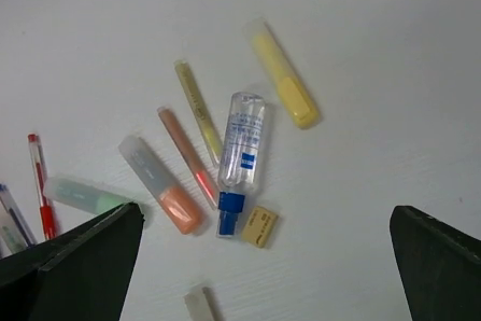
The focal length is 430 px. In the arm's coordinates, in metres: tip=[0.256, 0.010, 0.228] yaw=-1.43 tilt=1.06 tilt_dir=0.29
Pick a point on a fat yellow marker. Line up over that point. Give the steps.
Fat yellow marker: pixel (292, 92)
Spot straight below the gripper: (333, 225)
Error right in the picture ≈ -0.032 m
Error up in the picture ≈ 0.118 m
Picture right, in the arm's axes = (cos(yaw), sin(yaw)) = (cos(-1.43), sin(-1.43)) = (0.140, -0.990)
Picture up, in the arm's axes = (-sin(yaw), cos(yaw)) = (0.990, 0.140)
Move = error right × picture right + error up × picture up = -0.032 × (0.140, -0.990) + 0.118 × (0.990, 0.140) = (0.112, 0.048) m
Target = tip + move = (0.256, 0.010) + (0.112, 0.048) = (0.368, 0.058) m
Distance to move = √(0.112² + 0.048²) = 0.122 m
Lined up to begin with (within 0.02 m)? 0.122 ≥ 0.02, so no
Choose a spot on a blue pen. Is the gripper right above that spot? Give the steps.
Blue pen: pixel (2, 191)
Spot straight below the gripper: (333, 225)
Error right in the picture ≈ -0.358 m
Error up in the picture ≈ 0.040 m
Picture right, in the arm's axes = (cos(yaw), sin(yaw)) = (cos(-1.43), sin(-1.43)) = (0.140, -0.990)
Picture up, in the arm's axes = (-sin(yaw), cos(yaw)) = (0.990, 0.140)
Move = error right × picture right + error up × picture up = -0.358 × (0.140, -0.990) + 0.040 × (0.990, 0.140) = (-0.011, 0.360) m
Target = tip + move = (0.256, 0.010) + (-0.011, 0.360) = (0.245, 0.370) m
Distance to move = √((-0.011)² + 0.360²) = 0.360 m
Lined up (within 0.02 m)? 0.360 ≥ 0.02, so no
